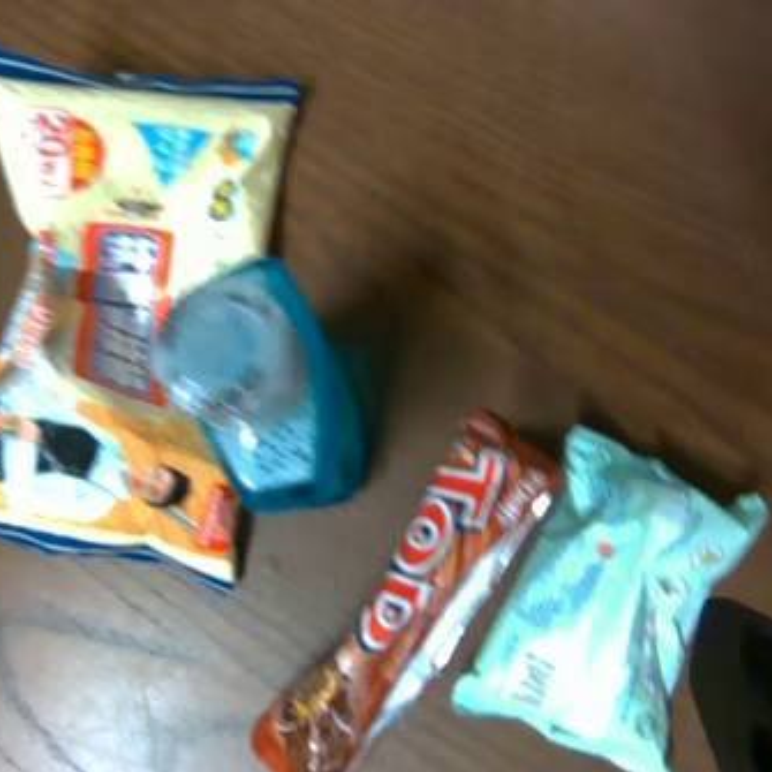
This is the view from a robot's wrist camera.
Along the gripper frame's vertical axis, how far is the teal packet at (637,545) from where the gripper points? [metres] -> 0.086m down.
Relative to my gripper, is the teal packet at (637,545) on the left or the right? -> Right.
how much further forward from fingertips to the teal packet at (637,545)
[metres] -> 0.156m.
